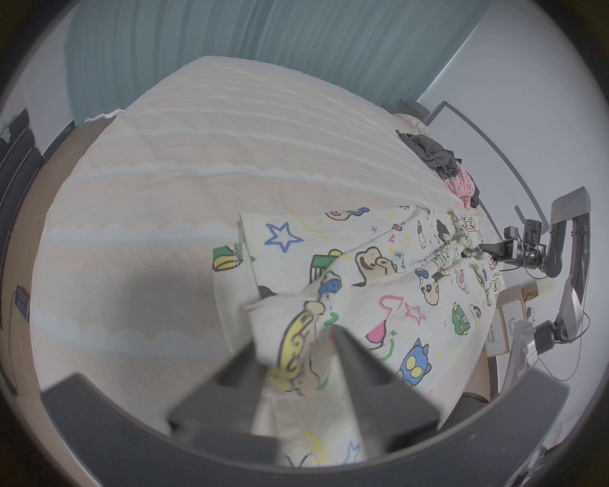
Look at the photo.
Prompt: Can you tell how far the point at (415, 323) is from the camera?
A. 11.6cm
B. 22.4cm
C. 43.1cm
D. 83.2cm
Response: A

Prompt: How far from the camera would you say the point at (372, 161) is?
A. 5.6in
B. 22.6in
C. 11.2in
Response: C

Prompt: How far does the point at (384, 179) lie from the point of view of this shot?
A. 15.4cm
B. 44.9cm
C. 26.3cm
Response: C

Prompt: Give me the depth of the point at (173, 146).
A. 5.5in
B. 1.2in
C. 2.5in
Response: A

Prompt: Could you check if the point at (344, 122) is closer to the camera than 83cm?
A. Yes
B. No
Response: A

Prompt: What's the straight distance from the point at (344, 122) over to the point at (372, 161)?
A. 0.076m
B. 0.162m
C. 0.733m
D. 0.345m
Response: B

